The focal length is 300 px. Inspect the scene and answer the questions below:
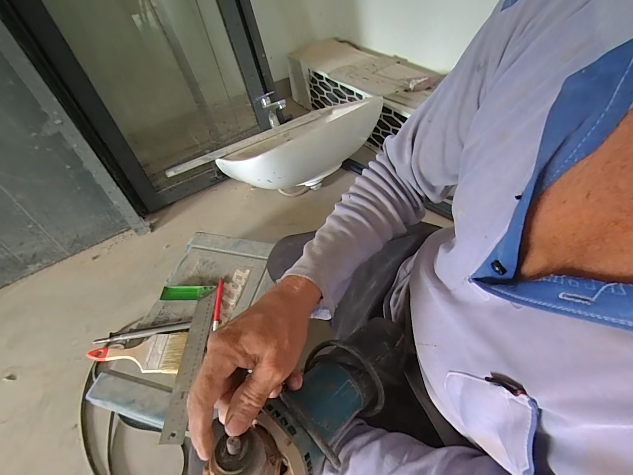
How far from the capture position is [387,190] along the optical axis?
1.190 feet

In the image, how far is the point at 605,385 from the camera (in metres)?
0.143

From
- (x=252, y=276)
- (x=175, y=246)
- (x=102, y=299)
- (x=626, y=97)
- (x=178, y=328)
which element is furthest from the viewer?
(x=175, y=246)

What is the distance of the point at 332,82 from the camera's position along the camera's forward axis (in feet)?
3.935

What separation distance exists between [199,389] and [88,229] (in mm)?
925

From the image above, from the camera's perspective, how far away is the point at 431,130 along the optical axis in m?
0.303

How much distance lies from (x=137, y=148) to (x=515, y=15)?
1340 mm

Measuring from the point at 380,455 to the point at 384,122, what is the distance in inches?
39.30

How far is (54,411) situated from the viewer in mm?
636

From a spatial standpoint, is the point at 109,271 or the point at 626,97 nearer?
the point at 626,97

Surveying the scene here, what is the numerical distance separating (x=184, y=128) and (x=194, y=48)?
0.295 metres

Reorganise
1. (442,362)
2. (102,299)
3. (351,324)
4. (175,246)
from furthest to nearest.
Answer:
(175,246) → (102,299) → (351,324) → (442,362)

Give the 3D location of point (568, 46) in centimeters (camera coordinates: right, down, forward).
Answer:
(15.3, -11.7, 18.2)

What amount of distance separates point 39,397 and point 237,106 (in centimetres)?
97.3

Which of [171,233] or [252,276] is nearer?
[252,276]

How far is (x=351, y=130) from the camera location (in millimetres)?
873

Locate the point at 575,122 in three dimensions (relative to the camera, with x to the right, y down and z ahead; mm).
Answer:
(133, -59, 153)

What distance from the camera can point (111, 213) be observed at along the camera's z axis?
3.023ft

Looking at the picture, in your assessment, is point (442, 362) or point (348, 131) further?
point (348, 131)

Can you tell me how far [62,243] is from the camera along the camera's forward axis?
0.884 metres

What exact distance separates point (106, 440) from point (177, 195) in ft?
2.305

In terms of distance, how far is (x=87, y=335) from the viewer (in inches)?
29.39

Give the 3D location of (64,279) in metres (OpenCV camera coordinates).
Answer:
(-0.728, 0.122, 0.861)
